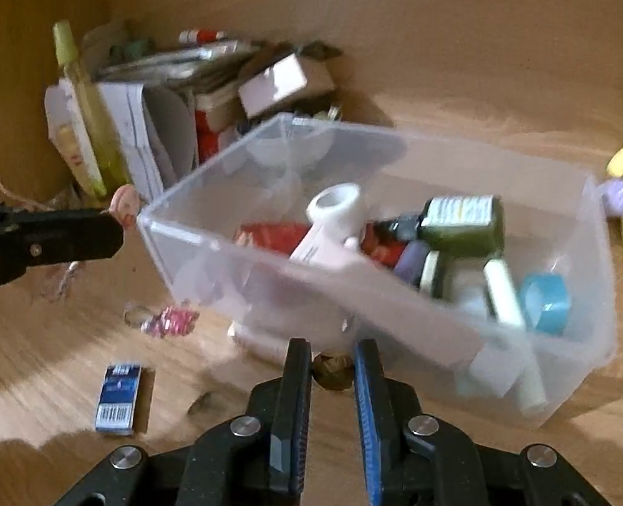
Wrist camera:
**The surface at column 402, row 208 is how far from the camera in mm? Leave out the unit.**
314

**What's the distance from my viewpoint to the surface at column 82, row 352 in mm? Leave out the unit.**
241

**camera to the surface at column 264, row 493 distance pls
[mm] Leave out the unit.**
65

